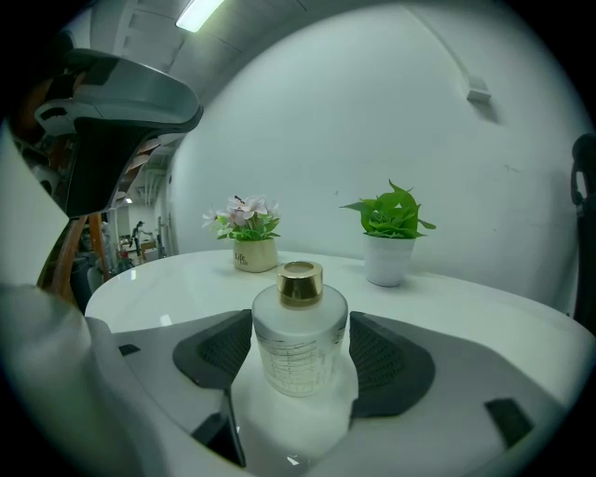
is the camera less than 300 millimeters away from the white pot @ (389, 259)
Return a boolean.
true
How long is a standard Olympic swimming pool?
An Olympic swimming pool is 50 metres long.
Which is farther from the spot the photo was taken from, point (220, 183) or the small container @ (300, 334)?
point (220, 183)
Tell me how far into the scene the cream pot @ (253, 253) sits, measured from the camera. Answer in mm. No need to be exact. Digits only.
333
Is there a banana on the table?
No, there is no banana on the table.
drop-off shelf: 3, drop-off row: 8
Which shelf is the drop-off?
Shelf 3
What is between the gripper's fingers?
A glass bottle with a gold neck
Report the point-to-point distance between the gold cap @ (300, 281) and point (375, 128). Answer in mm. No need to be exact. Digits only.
535
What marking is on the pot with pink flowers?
Dark lettering
